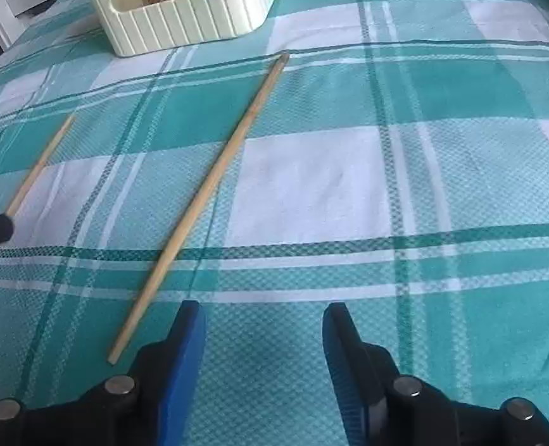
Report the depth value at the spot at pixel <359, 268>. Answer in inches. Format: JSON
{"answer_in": 6.3}
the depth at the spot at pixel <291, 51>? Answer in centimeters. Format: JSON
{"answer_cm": 27.8}
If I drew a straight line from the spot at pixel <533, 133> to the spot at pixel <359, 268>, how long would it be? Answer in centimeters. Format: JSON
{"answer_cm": 13.4}
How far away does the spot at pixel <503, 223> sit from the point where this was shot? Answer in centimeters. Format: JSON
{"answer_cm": 15.6}
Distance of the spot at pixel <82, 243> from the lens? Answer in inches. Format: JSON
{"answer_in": 7.9}
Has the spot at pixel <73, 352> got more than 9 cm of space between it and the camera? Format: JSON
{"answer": true}
